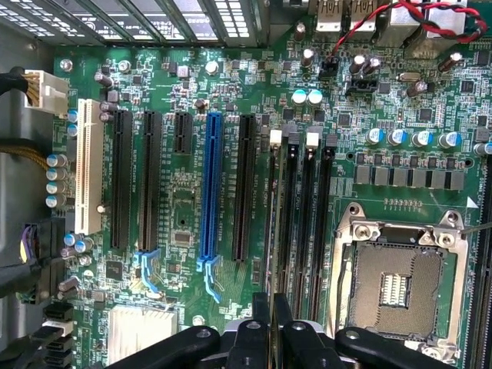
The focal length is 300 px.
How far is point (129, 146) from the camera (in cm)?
19.7
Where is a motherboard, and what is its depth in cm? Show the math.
Position in the image: (227, 174)
Edges: (50, 192), (483, 192)
Size in pixels = 483 - 50 = 433 px
True size ≈ 27.1 cm
Depth = focal length · true size / size in pixels = 300 · 27.1 / 433 = 18.8 cm
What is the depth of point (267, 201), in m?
0.190
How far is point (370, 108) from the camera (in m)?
0.180
